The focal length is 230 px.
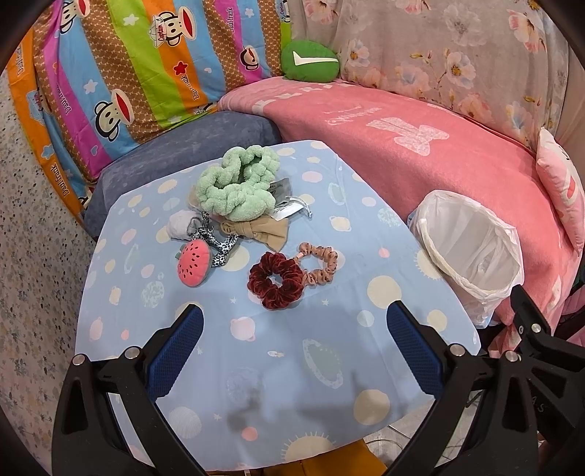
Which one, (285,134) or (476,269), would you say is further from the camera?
(285,134)

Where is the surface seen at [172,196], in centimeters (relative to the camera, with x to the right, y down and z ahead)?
(-30.0, -10.2, 49.6)

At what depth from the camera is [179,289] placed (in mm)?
325

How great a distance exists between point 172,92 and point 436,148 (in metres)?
1.065

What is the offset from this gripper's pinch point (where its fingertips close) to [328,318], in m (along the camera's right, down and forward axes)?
(0.047, 0.072, 0.152)

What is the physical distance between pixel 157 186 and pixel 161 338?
597mm

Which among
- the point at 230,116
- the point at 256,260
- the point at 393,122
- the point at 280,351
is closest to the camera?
the point at 280,351

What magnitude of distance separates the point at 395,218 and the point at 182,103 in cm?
102.9

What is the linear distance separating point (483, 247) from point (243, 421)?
1.894ft

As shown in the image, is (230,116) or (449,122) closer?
(449,122)

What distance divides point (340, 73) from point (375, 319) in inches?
55.28

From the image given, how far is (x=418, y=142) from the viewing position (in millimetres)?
525

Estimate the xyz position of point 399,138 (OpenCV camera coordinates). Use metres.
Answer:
(0.294, -0.275, 0.531)

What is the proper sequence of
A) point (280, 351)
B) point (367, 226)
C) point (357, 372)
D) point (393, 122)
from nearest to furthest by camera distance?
point (357, 372) < point (280, 351) < point (367, 226) < point (393, 122)

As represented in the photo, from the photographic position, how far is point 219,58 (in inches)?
31.40

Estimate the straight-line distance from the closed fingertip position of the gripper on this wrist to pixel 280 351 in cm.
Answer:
16.8

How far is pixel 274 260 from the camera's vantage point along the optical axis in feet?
1.026

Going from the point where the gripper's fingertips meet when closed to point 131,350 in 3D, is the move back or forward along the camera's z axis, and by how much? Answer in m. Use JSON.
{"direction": "back", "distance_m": 0.068}

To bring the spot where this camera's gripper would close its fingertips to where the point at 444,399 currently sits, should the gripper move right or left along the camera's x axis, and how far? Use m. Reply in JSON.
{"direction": "right", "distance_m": 0.046}

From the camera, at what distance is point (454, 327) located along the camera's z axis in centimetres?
24.6

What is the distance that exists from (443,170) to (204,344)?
0.594 metres

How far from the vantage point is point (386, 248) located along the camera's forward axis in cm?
35.0

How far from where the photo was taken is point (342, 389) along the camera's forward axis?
8.65 inches

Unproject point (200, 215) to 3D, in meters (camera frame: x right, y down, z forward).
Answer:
(-0.190, -0.046, 0.433)

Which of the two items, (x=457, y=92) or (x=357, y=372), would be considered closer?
(x=357, y=372)

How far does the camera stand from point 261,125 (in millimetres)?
819

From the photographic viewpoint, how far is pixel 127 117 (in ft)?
2.190
